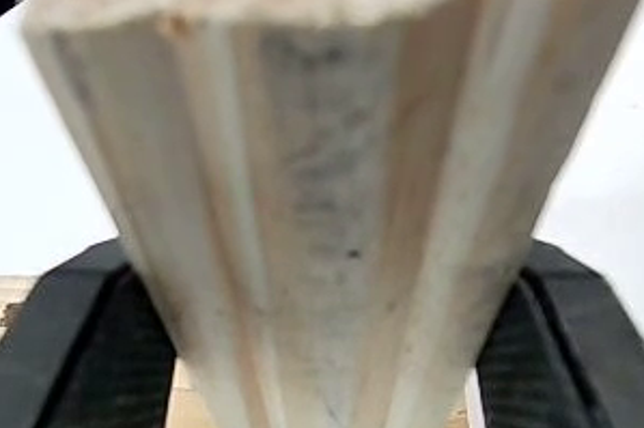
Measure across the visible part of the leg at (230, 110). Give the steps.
Physical size ≈ 5.5 cm
Opposite edges: (22, 14), (529, 248)
Size in pixels = √((529 − 22)² + (248 − 14)²) = 558 px
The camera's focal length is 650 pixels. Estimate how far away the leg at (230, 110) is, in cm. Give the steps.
Depth = focal length × physical size / size in pixels = 650 × 5.5 / 558 = 6.4 cm
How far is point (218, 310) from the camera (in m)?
0.07
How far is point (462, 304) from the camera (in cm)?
7.4
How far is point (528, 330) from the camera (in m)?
0.07
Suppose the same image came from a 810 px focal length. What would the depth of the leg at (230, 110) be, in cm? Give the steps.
Depth = focal length × physical size / size in pixels = 810 × 5.5 / 558 = 8.0 cm
